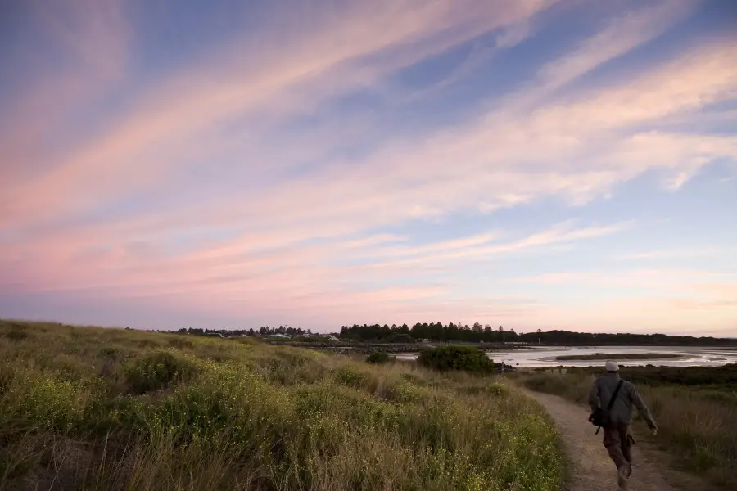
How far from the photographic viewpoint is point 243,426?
282 inches

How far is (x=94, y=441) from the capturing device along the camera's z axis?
235 inches

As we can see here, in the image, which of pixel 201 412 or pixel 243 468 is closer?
pixel 243 468

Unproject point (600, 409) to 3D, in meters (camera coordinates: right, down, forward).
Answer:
(5.19, 3.67, 9.90)

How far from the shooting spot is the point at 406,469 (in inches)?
250

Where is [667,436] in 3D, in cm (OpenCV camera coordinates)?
(927, 592, 1371)

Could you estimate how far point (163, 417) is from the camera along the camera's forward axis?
22.6 feet

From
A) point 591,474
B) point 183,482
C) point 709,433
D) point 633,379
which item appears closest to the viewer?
point 183,482

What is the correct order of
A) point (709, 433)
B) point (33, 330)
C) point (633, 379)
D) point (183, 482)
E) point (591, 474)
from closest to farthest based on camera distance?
point (183, 482) → point (591, 474) → point (709, 433) → point (33, 330) → point (633, 379)

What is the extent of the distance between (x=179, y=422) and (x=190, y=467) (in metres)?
1.78

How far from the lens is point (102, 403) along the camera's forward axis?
7.45 m

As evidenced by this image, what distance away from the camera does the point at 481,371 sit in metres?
34.1

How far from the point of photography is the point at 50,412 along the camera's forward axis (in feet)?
21.2

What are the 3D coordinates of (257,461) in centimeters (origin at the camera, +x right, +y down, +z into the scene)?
(-159, 310, 634)

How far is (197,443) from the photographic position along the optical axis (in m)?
5.97

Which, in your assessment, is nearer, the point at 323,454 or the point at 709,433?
the point at 323,454

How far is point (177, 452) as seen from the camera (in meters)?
5.74

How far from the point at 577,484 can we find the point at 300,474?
6612 mm

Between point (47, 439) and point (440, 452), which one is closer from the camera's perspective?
point (47, 439)

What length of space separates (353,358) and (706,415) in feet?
82.0

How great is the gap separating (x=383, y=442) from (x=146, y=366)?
8.15m

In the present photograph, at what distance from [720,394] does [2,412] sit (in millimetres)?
30359

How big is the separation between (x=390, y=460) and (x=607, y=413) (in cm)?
607
